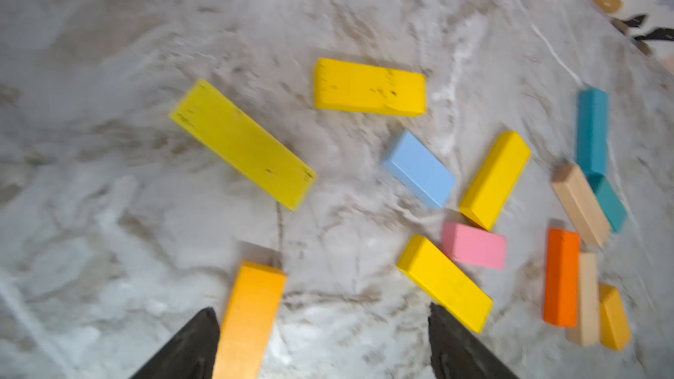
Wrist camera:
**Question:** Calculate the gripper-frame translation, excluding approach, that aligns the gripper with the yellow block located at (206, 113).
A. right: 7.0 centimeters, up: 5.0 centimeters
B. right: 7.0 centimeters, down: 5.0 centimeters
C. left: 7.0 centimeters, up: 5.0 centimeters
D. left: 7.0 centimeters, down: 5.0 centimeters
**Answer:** C. left: 7.0 centimeters, up: 5.0 centimeters

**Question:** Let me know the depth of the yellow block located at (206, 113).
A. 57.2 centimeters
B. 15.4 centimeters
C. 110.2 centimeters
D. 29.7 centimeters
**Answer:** B. 15.4 centimeters

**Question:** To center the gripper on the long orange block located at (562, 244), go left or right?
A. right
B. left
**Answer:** A. right

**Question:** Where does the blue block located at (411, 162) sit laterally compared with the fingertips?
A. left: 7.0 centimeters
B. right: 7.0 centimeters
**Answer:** B. right: 7.0 centimeters

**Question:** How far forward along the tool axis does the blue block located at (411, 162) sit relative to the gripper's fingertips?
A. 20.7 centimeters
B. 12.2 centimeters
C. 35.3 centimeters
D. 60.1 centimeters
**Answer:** B. 12.2 centimeters

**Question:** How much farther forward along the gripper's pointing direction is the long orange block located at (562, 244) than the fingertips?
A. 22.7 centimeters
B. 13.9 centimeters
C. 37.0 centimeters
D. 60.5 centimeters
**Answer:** B. 13.9 centimeters

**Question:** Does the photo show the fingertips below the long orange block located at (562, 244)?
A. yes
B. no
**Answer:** A. yes

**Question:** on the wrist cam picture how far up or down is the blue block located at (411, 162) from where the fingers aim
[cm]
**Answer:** Up: 0.6 centimeters.

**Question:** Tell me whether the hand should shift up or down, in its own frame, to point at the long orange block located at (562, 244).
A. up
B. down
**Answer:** B. down

